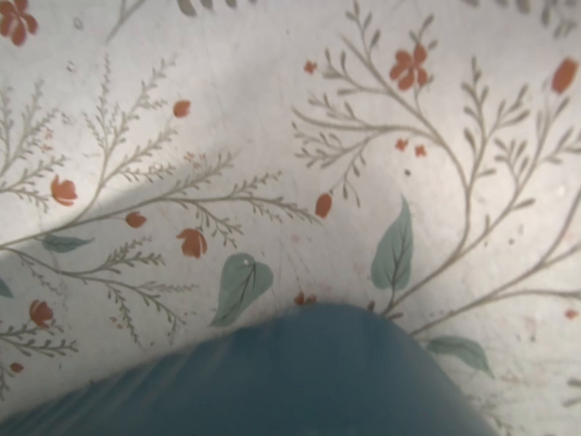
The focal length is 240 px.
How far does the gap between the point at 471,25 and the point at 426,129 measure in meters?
0.033

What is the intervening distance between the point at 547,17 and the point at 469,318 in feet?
0.319

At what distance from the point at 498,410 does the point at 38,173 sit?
0.206m

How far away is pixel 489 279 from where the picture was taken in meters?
0.093

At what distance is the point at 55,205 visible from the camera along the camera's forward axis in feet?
0.324

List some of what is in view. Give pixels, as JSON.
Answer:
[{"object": "box", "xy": [282, 378]}]

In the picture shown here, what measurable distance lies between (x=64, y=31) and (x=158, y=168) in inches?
2.31

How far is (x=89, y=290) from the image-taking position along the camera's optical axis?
104mm

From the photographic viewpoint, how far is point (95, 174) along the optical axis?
9.6 cm

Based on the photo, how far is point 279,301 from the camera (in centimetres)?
9.9

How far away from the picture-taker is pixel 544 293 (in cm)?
9.3

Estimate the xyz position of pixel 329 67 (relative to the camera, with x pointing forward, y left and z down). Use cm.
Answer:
(8.6, -1.4, -5.0)

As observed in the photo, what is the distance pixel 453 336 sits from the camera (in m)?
0.097

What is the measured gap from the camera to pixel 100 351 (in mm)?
108

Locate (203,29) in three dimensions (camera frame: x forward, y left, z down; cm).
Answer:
(8.6, 3.2, -6.3)
